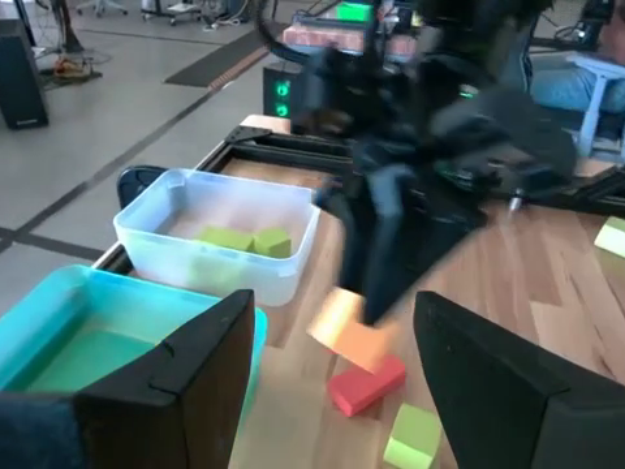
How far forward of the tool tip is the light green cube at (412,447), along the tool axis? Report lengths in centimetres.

11.5

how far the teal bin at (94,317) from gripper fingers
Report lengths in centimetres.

33.8

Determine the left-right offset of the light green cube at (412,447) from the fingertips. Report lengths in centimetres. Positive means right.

6.0

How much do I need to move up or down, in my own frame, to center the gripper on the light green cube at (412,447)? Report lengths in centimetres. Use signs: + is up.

-16.7

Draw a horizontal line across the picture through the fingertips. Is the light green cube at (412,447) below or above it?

below

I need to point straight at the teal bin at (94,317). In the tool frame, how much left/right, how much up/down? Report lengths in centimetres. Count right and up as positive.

(-20.0, -14.1)

